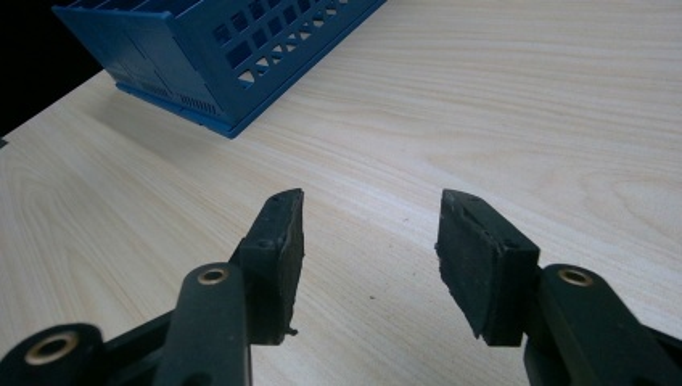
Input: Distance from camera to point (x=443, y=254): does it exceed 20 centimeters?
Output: no
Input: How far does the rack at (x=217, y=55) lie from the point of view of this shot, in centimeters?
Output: Somewhere near 24.3 centimeters.
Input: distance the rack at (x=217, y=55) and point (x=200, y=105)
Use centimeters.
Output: About 5.4 centimeters apart.
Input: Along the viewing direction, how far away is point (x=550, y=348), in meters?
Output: It's roughly 0.065 meters from the lens.
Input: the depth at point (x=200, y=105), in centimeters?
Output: Its depth is about 28.2 centimeters.
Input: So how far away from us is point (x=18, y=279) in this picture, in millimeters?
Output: Somewhere near 236 millimeters.
